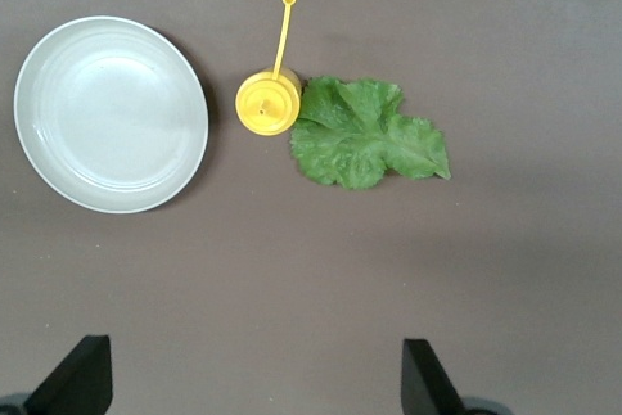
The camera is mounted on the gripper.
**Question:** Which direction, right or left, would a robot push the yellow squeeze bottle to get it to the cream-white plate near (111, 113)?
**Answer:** left

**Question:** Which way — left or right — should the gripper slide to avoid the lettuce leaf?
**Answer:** left

